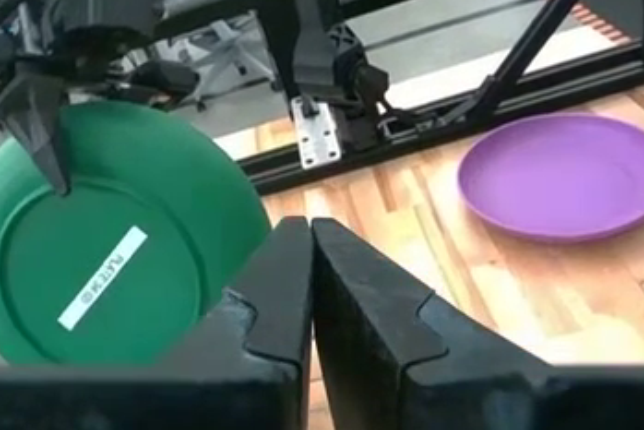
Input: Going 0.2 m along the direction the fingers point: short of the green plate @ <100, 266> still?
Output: Yes
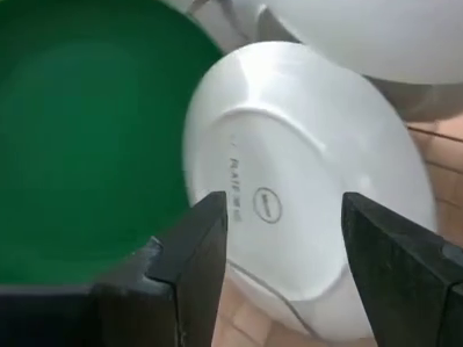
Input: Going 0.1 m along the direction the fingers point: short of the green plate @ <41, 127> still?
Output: Yes
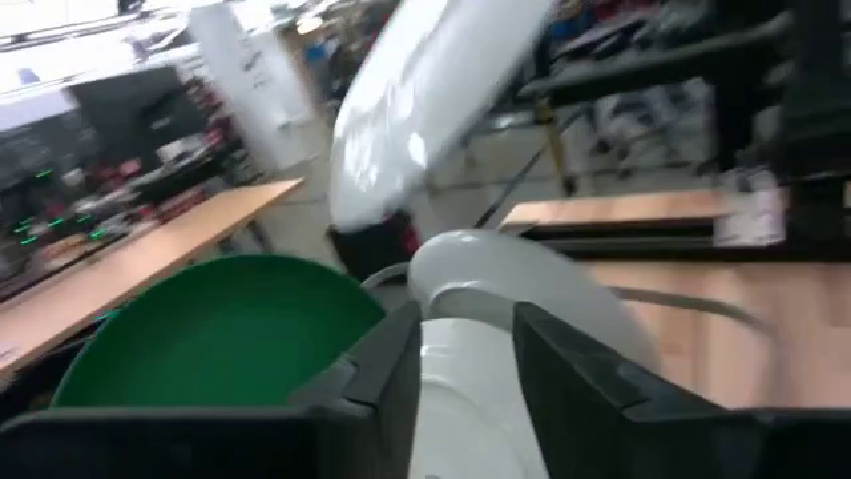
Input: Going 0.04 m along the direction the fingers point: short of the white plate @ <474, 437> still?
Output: Yes
